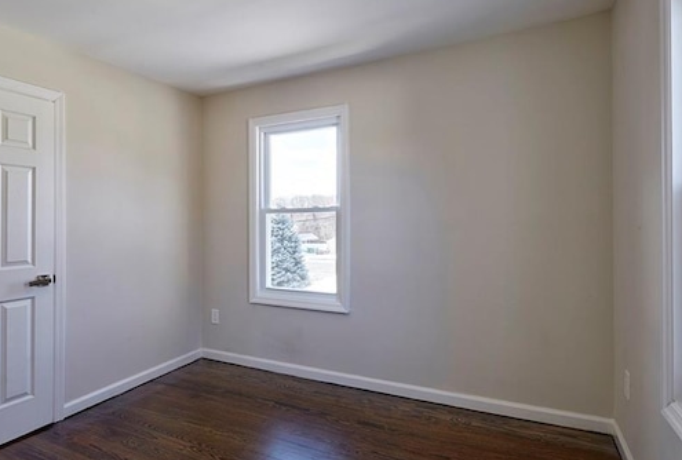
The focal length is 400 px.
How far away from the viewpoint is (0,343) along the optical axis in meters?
2.26

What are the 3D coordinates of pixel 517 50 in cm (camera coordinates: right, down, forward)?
(114, -117, 273)

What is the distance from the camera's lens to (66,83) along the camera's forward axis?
2.64m

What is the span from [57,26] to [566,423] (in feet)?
13.2

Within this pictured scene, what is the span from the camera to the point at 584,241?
2.59 meters

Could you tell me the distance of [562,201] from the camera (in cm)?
263

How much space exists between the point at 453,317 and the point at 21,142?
3.06 m

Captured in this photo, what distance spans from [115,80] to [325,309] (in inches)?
96.5

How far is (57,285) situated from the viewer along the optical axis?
2.56 metres

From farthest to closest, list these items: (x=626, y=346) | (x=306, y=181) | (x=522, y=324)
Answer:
(x=306, y=181) → (x=522, y=324) → (x=626, y=346)

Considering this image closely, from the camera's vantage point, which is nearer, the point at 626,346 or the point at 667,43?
the point at 667,43

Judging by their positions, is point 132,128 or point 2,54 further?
point 132,128

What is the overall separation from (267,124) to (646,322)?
2914 mm

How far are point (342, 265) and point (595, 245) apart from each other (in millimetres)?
1682

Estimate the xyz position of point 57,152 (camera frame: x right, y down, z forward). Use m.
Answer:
(-1.91, -0.52, 2.56)

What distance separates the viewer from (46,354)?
2.50 m

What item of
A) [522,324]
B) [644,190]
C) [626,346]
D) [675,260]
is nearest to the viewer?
[675,260]

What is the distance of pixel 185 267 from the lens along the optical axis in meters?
3.67

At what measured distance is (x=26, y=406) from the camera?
2383 millimetres

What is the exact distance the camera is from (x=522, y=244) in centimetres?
273

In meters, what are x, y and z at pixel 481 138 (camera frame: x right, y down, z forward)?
(0.94, -0.62, 2.82)

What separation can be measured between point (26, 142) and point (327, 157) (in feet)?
6.92

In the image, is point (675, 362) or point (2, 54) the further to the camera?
point (2, 54)
